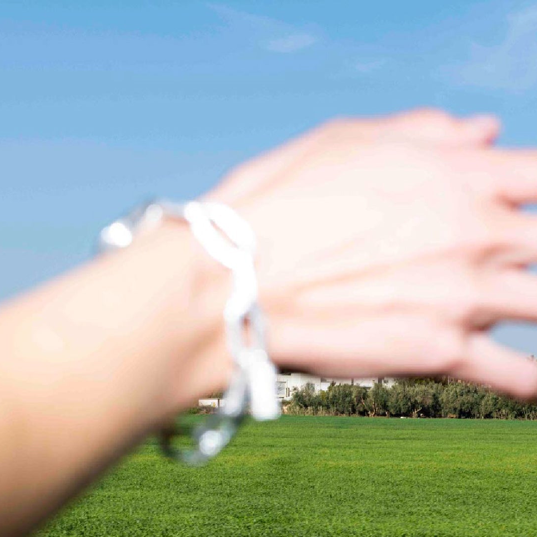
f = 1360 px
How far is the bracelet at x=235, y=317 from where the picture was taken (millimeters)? It's roughly 424 mm from the lens.
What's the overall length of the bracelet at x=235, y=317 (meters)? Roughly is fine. Approximately 0.07 m.
